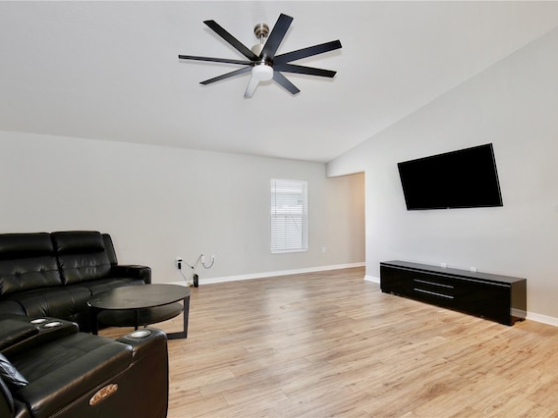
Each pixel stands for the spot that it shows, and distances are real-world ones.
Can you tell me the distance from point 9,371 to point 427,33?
13.6ft

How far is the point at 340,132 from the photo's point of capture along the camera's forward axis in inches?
208

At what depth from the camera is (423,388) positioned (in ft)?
6.90

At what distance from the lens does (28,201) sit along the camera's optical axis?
4.14 meters

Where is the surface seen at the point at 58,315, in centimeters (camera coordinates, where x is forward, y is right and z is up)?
(283, -209, -101)

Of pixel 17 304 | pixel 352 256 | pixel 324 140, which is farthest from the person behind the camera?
pixel 352 256

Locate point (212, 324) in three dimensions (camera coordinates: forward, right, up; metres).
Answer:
(3.39, -0.75, -1.30)

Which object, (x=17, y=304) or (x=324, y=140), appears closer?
(x=17, y=304)

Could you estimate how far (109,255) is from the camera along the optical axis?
4063mm

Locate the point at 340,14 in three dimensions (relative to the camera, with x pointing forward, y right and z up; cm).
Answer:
(276, 56, 178)

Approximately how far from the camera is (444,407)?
1886 mm

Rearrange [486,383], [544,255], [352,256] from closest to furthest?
[486,383] < [544,255] < [352,256]

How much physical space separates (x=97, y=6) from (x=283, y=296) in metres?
3.95

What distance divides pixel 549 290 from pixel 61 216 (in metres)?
6.31

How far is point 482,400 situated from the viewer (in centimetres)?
196

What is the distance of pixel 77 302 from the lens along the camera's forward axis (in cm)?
297

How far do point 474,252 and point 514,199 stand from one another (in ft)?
2.76

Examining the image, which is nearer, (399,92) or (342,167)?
(399,92)

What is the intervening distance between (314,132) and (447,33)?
7.69ft

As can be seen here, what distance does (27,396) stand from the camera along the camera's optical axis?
1083 millimetres

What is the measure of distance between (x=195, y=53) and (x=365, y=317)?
347 cm

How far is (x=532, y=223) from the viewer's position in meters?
3.50
